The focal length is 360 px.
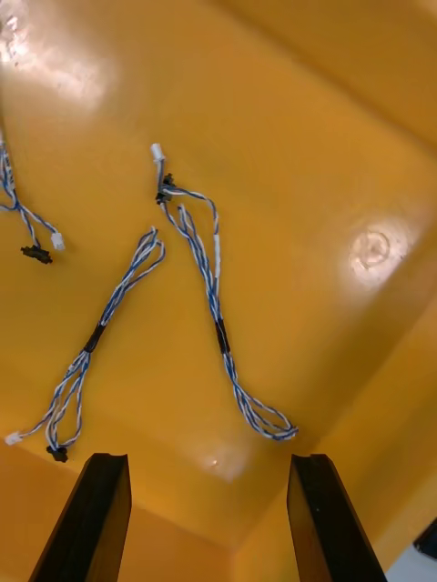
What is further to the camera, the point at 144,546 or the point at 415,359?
the point at 144,546

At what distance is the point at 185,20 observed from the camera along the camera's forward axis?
163 millimetres

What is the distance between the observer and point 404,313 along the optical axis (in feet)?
0.640

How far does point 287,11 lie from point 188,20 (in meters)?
0.045

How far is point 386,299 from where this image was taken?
19.4 centimetres

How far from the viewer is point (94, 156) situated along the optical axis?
6.99 inches

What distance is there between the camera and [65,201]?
183 millimetres

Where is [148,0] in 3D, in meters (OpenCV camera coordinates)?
(-0.028, -0.132, 0.162)

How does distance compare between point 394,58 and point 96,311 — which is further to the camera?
point 96,311

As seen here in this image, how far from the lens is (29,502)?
197mm

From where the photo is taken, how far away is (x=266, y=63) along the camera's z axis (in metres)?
0.166

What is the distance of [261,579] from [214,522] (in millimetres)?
41

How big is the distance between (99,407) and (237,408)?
3.18 inches

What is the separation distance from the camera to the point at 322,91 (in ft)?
0.554

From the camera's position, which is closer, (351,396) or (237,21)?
(237,21)

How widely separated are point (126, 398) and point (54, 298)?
70mm

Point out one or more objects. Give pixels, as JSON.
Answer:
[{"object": "blue-and-white cables", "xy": [211, 284]}]

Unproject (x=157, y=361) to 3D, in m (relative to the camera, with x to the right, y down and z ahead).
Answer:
(-0.030, 0.040, 0.203)
